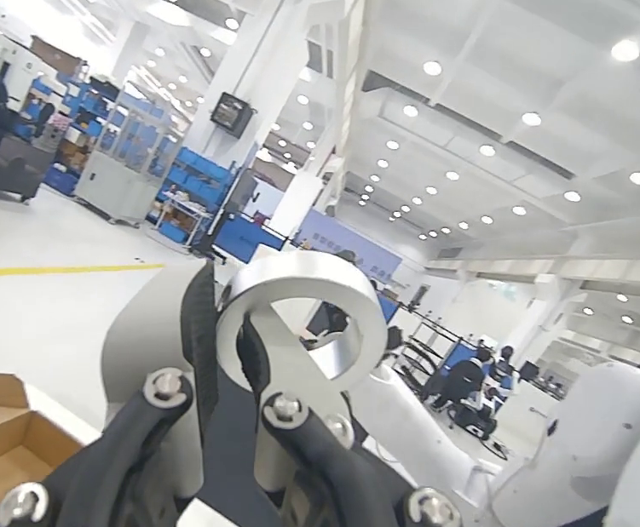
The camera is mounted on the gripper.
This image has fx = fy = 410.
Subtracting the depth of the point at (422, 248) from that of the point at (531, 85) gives -2.90 m.
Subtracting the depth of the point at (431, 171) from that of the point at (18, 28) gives -2.35 m.
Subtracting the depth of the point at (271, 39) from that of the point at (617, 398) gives -5.27 m.
